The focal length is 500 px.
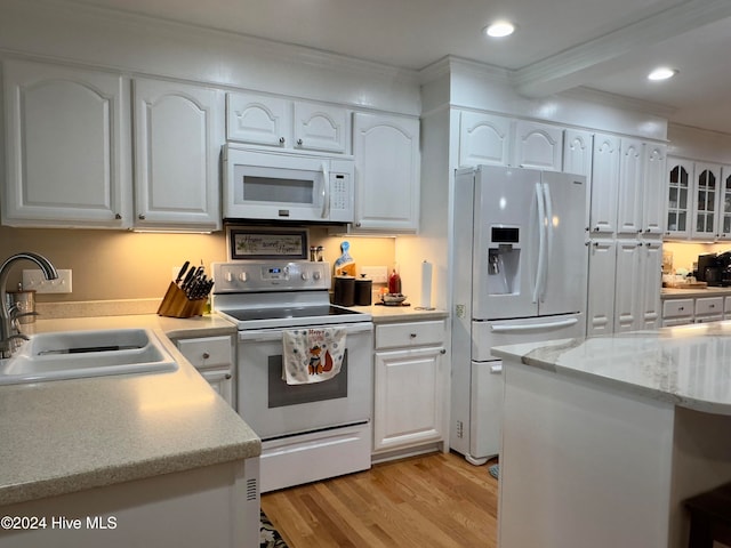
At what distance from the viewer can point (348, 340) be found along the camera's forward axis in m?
2.66

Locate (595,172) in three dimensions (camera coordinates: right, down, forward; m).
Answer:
(1.61, -0.71, 3.51)

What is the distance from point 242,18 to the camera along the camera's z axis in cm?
241

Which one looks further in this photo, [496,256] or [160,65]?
[496,256]

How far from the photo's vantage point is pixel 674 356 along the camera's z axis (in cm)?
161

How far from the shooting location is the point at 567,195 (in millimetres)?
3055

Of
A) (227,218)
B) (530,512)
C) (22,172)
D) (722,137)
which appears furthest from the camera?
(722,137)

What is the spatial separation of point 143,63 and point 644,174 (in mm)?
3448

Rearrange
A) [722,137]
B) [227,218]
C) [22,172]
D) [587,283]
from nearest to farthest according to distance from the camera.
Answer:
[22,172], [227,218], [587,283], [722,137]

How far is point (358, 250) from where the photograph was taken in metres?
3.34

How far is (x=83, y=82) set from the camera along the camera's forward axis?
90.9 inches

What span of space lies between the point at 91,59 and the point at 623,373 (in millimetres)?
2532

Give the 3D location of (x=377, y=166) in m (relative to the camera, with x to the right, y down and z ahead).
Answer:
(0.07, -0.65, 3.02)

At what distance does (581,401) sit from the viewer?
4.82 ft

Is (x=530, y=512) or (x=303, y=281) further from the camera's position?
(x=303, y=281)

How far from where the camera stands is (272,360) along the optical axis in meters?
2.49

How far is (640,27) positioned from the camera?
2400mm

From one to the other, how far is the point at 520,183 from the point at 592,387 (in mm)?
1711

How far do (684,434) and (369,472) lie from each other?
185cm

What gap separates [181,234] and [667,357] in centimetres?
240

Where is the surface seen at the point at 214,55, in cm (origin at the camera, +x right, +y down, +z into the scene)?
(-78, -112, 257)

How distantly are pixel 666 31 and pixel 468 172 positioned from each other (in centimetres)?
111

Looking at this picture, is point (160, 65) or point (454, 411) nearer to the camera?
point (160, 65)
